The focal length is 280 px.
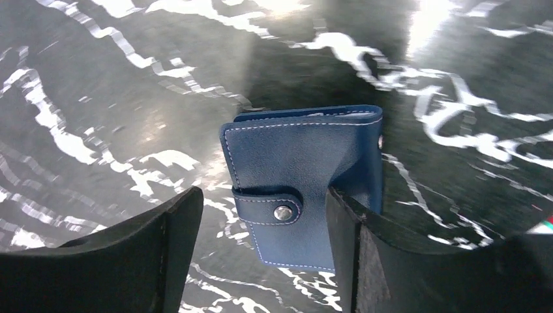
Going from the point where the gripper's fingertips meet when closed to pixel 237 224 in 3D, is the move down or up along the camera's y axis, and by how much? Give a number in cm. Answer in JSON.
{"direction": "down", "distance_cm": 2.7}

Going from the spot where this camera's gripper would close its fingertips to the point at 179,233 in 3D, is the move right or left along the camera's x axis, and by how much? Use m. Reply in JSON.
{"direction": "left", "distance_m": 0.031}

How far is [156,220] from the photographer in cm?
9.5

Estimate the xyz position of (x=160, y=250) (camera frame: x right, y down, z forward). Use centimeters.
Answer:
(-3.9, 3.0, 9.4)

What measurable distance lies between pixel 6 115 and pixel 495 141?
0.941 feet

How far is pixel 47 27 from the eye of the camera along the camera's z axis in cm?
14.6

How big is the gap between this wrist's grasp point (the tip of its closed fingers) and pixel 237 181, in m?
0.014

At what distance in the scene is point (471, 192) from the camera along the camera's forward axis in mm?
144

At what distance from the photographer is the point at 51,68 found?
159mm

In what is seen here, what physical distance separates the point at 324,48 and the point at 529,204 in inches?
5.11

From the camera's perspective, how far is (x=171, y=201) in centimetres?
11.8

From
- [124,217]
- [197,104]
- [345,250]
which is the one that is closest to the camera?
[345,250]

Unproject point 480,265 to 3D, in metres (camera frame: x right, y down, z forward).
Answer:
(0.031, 0.016, 0.042)

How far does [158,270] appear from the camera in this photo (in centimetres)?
9.2

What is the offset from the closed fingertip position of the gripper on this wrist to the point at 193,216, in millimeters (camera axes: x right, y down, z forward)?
(-31, 9, -17)

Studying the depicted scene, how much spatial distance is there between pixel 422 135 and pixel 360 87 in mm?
39

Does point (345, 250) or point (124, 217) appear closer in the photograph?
point (345, 250)

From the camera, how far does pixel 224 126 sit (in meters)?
0.136

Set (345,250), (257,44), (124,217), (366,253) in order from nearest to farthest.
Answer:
1. (366,253)
2. (345,250)
3. (257,44)
4. (124,217)

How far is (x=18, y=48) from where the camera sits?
0.513ft

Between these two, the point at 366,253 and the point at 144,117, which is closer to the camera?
the point at 366,253

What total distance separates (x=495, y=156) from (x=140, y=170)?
202 mm

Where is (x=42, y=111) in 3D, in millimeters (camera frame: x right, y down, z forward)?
(-149, -31, 177)

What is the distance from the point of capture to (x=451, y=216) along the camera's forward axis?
0.155 metres

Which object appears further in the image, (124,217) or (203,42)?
(124,217)

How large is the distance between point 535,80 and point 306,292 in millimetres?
190

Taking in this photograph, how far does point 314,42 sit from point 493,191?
0.117 m
